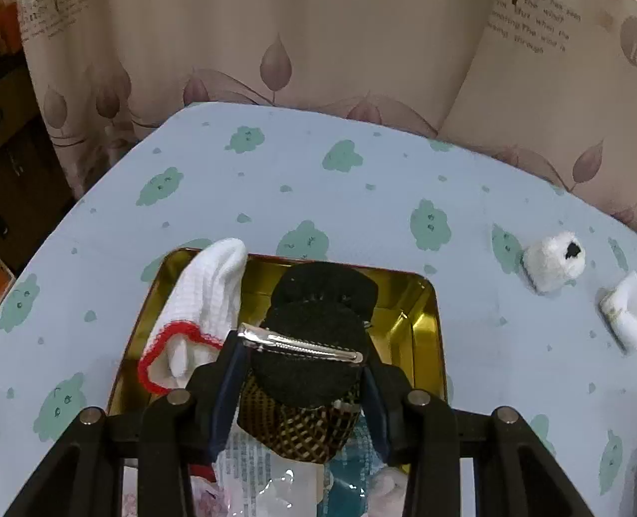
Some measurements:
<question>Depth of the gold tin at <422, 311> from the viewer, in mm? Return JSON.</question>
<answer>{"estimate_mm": 189}</answer>
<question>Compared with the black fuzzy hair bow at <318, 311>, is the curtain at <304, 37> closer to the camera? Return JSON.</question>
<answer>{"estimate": false}</answer>
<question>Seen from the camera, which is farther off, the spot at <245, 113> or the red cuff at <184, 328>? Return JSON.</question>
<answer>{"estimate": "spot at <245, 113>"}</answer>
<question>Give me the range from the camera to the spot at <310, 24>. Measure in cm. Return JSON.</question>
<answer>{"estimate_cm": 31.0}</answer>
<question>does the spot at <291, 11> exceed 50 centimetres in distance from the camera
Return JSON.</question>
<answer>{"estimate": false}</answer>
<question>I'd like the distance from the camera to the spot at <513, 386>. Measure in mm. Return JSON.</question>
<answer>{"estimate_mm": 191}</answer>
